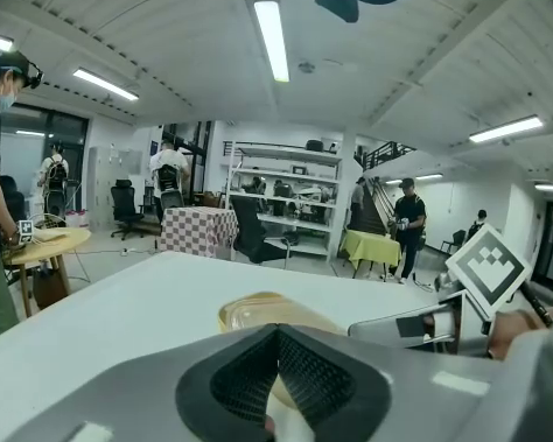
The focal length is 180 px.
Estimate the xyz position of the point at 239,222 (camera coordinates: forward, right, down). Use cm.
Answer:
(183.1, -38.6, 0.9)

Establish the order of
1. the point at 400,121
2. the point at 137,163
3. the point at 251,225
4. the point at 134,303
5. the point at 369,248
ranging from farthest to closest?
the point at 137,163, the point at 400,121, the point at 369,248, the point at 251,225, the point at 134,303

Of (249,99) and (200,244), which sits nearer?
(200,244)

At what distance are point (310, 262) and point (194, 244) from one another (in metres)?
1.96

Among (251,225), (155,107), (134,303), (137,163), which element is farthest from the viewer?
(137,163)

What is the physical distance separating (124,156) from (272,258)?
14.736ft

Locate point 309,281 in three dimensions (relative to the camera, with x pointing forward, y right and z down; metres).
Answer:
(0.459, 0.091, 0.166)

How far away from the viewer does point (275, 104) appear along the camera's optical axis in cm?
308.7

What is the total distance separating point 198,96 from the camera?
309.8cm

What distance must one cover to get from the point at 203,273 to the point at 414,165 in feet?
22.21

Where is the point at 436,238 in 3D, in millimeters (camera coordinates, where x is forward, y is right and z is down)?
(4513, 5219, 441)

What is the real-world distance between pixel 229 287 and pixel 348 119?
400.4cm

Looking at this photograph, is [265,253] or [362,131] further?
[362,131]

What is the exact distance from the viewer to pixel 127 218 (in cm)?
291.3

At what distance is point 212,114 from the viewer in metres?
3.60

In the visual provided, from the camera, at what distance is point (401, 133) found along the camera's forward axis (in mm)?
3173

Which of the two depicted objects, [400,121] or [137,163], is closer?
[400,121]

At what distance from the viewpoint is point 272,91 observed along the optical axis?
2.63 meters

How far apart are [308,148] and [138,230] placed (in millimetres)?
3833

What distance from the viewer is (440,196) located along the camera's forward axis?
4.50 meters

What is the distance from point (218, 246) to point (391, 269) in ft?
9.35

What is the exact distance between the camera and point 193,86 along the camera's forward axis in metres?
2.75

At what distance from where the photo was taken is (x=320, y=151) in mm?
3051
